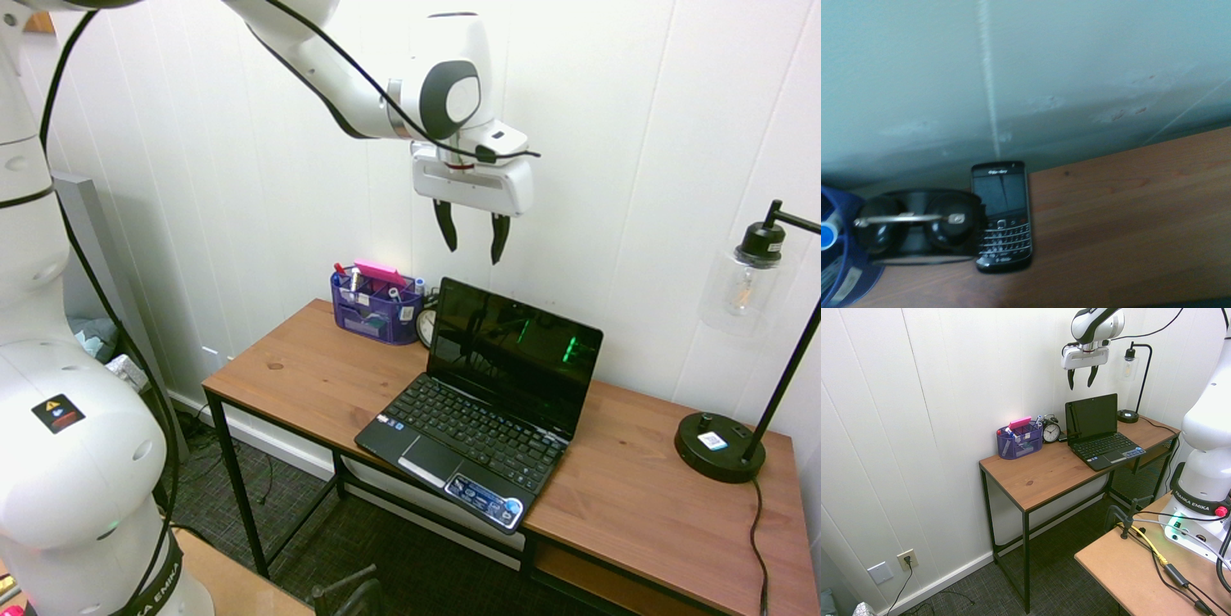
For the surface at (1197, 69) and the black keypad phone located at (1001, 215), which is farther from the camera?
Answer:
black keypad phone located at (1001, 215)
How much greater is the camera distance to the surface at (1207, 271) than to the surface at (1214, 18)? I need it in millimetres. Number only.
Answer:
155
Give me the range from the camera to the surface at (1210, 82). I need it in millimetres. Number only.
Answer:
371
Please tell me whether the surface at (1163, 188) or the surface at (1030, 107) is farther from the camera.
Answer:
surface at (1163, 188)
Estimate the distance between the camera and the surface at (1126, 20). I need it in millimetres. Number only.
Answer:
219
